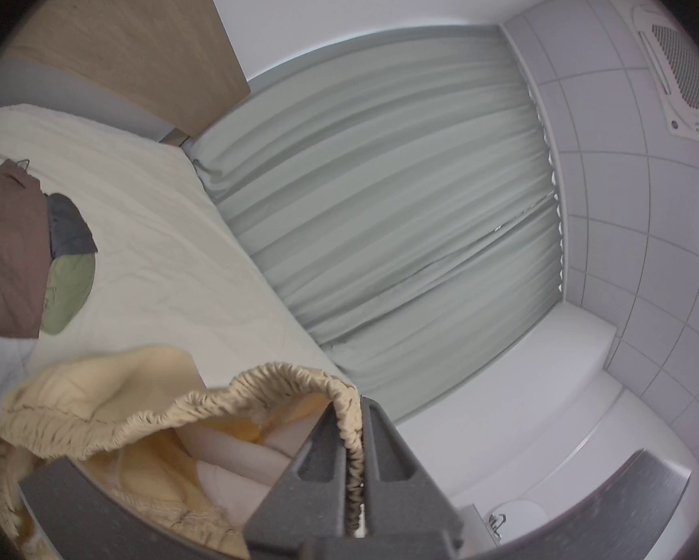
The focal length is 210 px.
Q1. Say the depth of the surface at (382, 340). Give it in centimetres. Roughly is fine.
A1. The surface at (382, 340) sits about 146 cm away.

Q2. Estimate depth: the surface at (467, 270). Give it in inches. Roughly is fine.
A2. 56 in, roughly.

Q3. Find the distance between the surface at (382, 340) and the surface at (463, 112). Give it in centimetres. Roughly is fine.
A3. It comes to 166 cm.

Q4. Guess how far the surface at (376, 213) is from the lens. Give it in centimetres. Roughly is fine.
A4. Roughly 119 cm.

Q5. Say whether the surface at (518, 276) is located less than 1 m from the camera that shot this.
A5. Nope

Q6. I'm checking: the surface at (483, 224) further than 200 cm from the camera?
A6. Nope

